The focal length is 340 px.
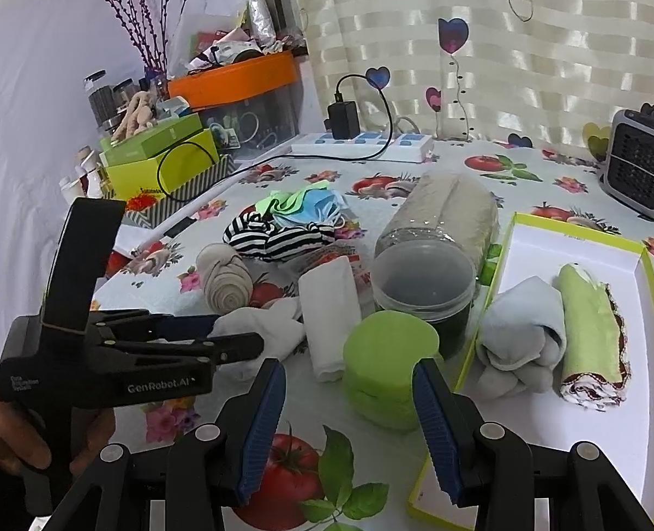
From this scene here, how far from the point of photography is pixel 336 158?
0.576 m

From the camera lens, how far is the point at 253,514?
0.157 meters

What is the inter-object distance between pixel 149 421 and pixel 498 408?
10.20 inches

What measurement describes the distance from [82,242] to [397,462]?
0.680ft

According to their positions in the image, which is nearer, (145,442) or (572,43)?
(145,442)

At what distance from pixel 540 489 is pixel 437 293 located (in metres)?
0.143

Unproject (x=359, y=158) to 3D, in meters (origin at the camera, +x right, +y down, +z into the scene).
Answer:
(0.053, -0.184, 0.552)

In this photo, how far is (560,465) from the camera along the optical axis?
0.191 feet

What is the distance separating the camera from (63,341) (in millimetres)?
123

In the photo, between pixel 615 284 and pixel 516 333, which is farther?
pixel 615 284

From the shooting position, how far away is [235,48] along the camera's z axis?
562 millimetres

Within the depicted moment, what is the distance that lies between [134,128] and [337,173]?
67.7 centimetres

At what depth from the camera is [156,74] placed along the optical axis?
2.426ft

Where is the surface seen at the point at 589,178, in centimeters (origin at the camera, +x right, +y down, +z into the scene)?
(41.3, -14.6, 39.9)

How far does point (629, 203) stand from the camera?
31.6 centimetres

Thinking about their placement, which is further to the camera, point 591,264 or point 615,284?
point 591,264

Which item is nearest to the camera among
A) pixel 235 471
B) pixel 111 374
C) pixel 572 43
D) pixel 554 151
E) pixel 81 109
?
pixel 235 471

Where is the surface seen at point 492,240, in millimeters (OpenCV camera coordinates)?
(153, -25, 285)

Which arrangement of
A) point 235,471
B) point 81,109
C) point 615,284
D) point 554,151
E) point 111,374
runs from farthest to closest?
point 81,109
point 554,151
point 615,284
point 111,374
point 235,471

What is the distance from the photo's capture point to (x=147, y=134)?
0.565m

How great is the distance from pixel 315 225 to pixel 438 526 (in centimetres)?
27.8

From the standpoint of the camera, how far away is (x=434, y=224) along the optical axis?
241 mm

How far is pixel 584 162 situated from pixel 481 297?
1.432 ft
